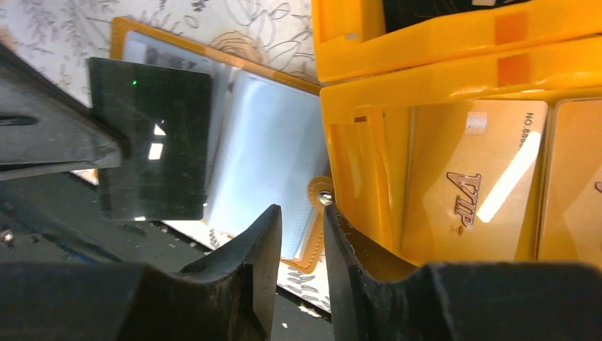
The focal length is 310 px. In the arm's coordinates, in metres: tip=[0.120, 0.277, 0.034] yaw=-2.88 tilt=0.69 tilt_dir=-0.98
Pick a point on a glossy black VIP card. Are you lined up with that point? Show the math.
Glossy black VIP card: pixel (151, 99)
Where the gripper would land if it went straight down: (309, 203)
Offset right in the image ≈ -0.074 m
Offset up in the image ≈ 0.054 m
Image right, in the arm's axes = (cos(yaw), sin(yaw)) = (cos(-2.88), sin(-2.88)) = (-0.966, -0.259)
Image up, in the arm's axes = (-sin(yaw), cos(yaw)) = (0.259, -0.966)
Move = offset right × image right + offset up × image up = -0.074 × (-0.966, -0.259) + 0.054 × (0.259, -0.966) = (0.085, -0.033) m
Goal = tip + move = (0.120, 0.277) + (0.085, -0.033) = (0.205, 0.244) m
Distance to move = √(0.085² + (-0.033)²) = 0.091 m
Lined up (within 0.02 m)? 0.091 ≥ 0.02, so no
